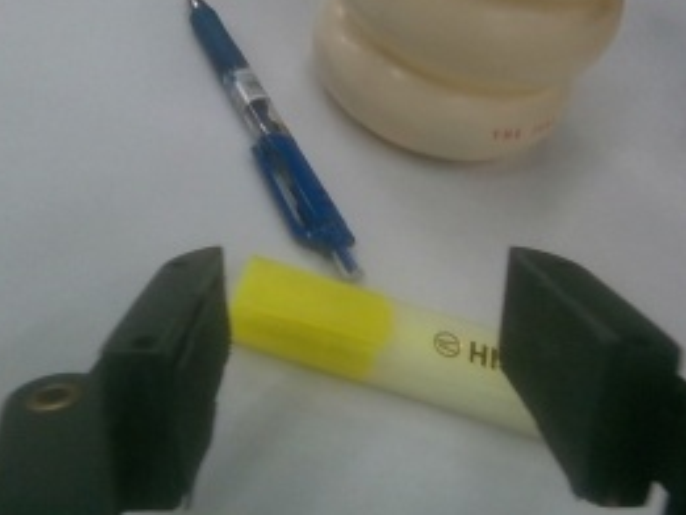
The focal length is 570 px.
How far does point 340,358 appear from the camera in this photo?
0.481 feet

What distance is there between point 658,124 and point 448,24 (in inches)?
5.90

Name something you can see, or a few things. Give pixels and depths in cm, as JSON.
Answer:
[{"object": "blue pen", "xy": [272, 137], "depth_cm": 18.9}, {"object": "yellow highlighter", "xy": [371, 340], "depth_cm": 14.7}]

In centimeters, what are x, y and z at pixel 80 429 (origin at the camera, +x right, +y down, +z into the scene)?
(-2.8, 1.8, 5.9)

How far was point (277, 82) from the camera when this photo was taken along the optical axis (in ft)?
0.733

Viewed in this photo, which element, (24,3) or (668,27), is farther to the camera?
(668,27)

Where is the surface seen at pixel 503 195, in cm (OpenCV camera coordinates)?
(5.9, -2.3, 21.4)

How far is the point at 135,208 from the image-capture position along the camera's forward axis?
171 millimetres

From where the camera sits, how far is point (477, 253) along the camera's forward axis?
0.193 m

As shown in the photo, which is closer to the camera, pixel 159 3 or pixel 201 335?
pixel 201 335

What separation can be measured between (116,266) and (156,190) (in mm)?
31

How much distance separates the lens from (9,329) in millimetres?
140

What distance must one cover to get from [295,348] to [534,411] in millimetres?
68

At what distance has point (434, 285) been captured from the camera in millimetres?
181

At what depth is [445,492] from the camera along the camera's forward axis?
14.2 cm

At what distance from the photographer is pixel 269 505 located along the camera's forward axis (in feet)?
0.427

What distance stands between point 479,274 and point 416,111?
0.059 metres

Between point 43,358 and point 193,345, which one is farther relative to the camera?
point 43,358
